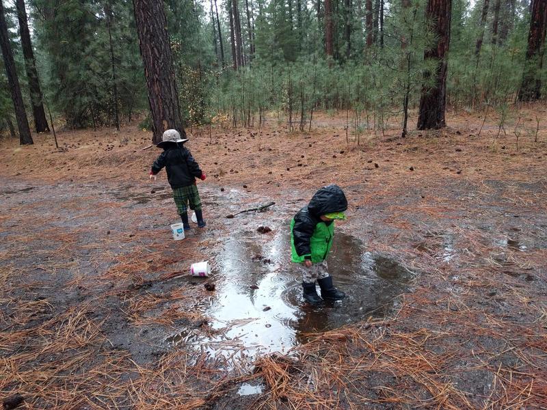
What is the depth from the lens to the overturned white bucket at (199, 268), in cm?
333.8
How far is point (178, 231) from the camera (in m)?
4.309
